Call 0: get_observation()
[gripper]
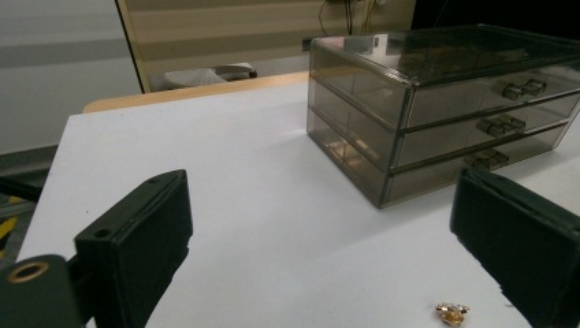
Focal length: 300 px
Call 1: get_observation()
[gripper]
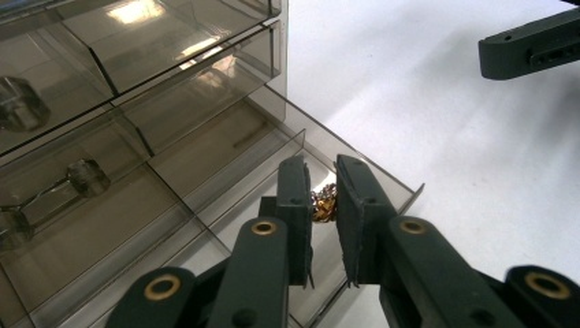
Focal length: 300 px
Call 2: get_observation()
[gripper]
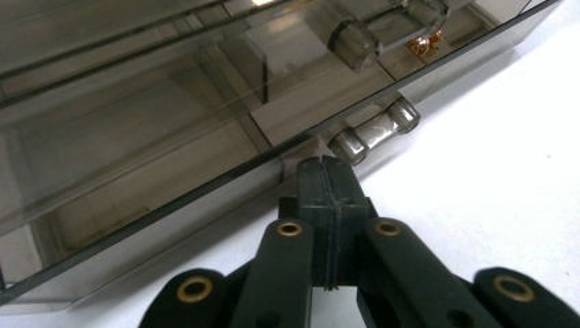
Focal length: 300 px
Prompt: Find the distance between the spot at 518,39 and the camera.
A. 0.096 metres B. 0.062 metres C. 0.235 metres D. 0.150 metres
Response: D. 0.150 metres

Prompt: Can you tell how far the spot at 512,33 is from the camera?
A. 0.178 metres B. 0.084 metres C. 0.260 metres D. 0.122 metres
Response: D. 0.122 metres

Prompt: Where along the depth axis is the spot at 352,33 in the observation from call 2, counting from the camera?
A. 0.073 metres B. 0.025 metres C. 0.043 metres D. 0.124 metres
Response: A. 0.073 metres

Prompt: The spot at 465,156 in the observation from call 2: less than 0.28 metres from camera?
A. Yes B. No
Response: A. Yes

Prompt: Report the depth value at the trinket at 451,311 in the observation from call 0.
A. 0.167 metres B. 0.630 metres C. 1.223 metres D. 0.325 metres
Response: A. 0.167 metres

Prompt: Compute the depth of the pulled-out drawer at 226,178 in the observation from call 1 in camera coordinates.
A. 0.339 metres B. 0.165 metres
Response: B. 0.165 metres

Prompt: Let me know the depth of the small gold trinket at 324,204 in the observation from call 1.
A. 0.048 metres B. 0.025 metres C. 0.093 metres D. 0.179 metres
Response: C. 0.093 metres

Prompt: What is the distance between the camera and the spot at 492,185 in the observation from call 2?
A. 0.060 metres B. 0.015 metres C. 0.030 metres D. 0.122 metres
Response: D. 0.122 metres

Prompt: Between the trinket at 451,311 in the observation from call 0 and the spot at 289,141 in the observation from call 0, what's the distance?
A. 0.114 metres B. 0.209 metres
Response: B. 0.209 metres

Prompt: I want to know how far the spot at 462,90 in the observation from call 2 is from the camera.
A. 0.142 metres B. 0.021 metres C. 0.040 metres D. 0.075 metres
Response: A. 0.142 metres

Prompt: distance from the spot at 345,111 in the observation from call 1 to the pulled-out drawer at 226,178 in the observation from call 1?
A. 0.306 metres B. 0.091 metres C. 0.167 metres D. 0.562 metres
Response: B. 0.091 metres

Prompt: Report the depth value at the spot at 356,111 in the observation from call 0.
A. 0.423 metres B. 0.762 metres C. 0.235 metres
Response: C. 0.235 metres

